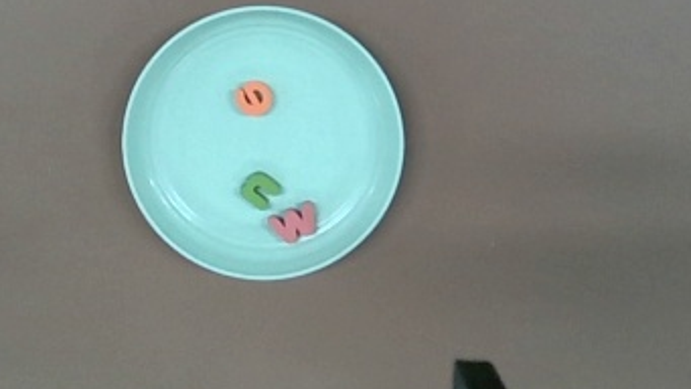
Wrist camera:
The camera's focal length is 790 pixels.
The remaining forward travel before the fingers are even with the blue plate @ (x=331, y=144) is 40.6 cm.
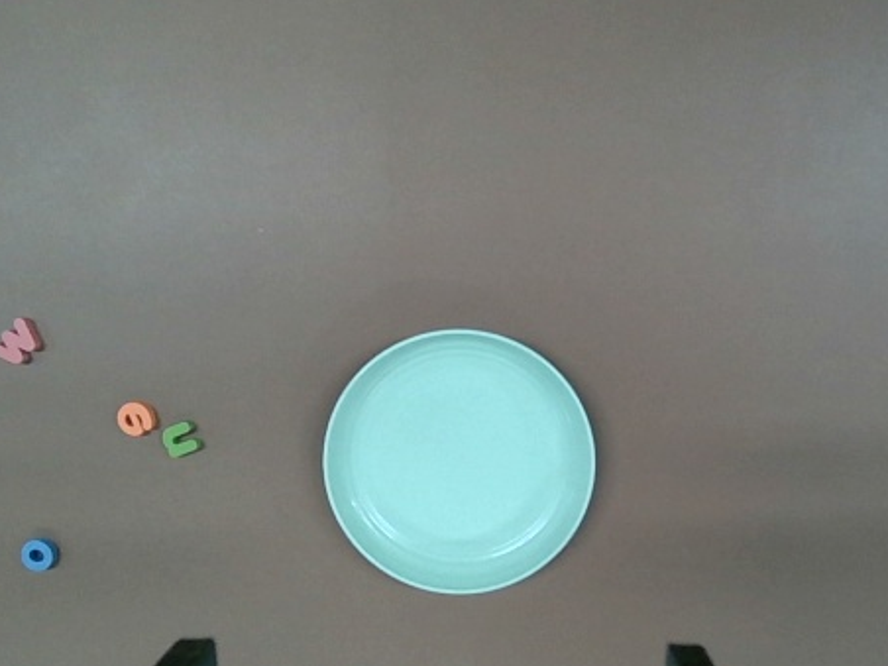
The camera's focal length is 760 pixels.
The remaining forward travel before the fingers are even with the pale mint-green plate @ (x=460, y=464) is 40.8 cm.
